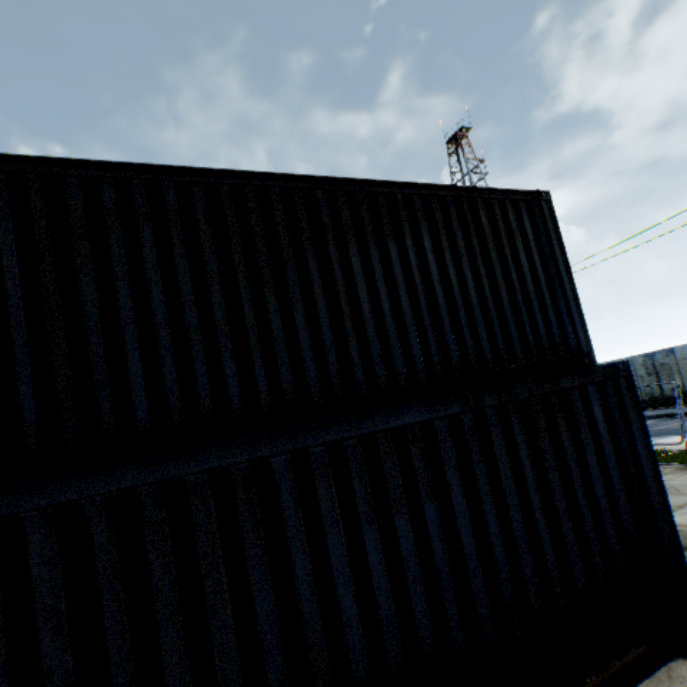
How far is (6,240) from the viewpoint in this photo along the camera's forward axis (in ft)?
13.6

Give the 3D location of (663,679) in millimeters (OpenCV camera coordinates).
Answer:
(3018, 3164, 4162)

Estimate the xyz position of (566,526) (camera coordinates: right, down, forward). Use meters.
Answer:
(2.14, 1.76, 4.32)

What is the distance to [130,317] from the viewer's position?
4438 millimetres

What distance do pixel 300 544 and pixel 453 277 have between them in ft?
14.5

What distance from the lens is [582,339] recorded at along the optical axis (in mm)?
7240

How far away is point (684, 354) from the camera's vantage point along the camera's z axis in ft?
85.7

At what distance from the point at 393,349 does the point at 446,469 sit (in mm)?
2092

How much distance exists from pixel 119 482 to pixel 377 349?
3439 mm

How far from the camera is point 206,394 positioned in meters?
4.56

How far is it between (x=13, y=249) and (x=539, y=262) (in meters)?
6.85

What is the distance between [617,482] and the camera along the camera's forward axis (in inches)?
188

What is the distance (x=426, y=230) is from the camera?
6419 mm

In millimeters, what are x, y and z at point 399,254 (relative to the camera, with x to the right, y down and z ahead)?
(738, -1162, 6130)

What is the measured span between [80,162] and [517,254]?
5868 millimetres

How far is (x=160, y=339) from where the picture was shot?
4.51 m

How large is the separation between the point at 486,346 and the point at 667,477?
853 centimetres

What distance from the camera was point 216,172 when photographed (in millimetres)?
5220
